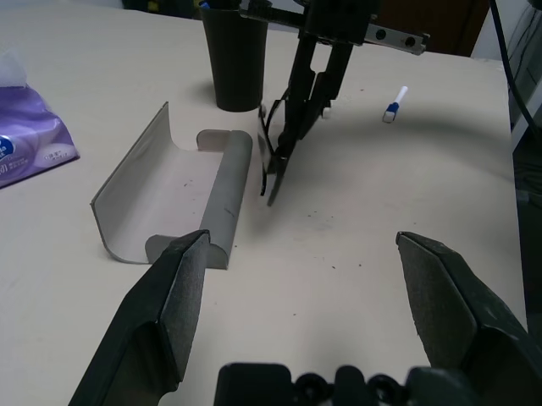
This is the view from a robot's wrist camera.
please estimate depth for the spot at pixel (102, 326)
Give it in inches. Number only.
7.6

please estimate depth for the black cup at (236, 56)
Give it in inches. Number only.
14.4

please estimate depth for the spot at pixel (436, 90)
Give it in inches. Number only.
18.7

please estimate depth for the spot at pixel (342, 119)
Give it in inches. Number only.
15.9

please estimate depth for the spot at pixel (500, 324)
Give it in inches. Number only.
2.8

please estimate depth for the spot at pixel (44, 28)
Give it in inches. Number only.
28.4

